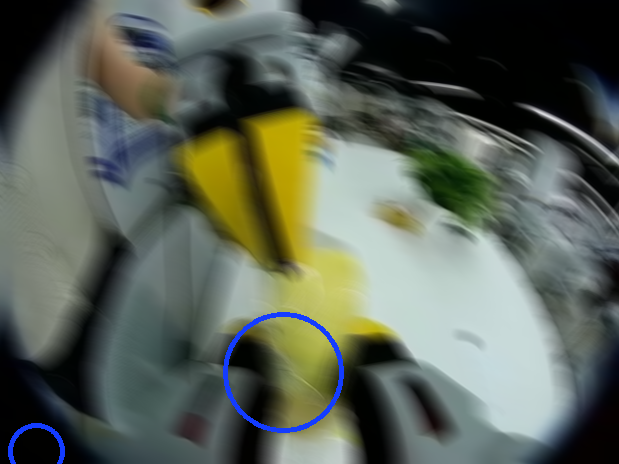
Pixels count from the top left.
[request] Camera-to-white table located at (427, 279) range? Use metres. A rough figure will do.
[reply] 0.5
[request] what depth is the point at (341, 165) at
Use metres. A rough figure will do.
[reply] 1.1
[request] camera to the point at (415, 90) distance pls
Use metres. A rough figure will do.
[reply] 4.3
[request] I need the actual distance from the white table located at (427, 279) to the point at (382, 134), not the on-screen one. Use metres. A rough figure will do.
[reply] 5.6
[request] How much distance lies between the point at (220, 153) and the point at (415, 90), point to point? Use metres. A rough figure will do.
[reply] 6.5
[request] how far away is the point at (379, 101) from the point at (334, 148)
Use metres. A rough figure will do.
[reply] 5.0
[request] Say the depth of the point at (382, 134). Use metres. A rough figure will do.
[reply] 5.1
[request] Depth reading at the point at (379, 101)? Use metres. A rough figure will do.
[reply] 4.9
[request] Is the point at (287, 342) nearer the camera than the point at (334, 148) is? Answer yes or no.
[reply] yes
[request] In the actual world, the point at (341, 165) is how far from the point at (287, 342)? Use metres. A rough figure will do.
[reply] 1.1
